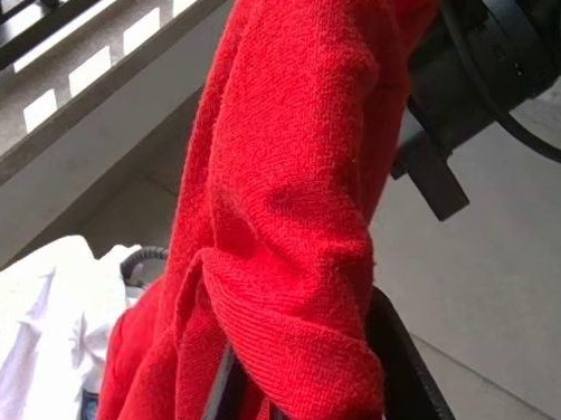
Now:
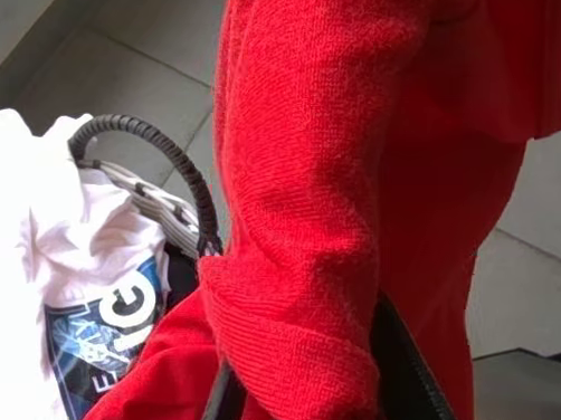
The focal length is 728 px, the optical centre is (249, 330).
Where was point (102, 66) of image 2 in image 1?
[157, 211]
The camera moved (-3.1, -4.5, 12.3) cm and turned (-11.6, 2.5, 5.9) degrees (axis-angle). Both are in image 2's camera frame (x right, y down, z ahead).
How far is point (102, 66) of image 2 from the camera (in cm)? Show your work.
In image 1: (157, 211)
Lens distortion: small
Corrected for the turn = (157, 211) rotated by (11.6, -2.5, -5.9) degrees = (98, 64)
Shift in x = 98 - 102 = -4 px, too small to triangulate
Depth: about 102.9 cm
